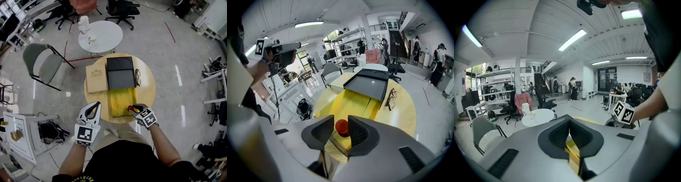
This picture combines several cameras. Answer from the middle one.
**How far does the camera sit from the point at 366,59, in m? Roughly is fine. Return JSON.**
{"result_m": 2.0}

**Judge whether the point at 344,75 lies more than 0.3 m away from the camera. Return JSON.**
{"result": true}

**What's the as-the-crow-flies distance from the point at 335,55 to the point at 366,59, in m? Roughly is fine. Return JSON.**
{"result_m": 1.8}

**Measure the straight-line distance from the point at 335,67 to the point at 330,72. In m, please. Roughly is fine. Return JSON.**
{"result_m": 0.2}

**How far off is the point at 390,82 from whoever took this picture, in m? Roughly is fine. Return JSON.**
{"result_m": 0.3}

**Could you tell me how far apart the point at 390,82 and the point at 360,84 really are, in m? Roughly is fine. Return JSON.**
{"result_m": 0.3}

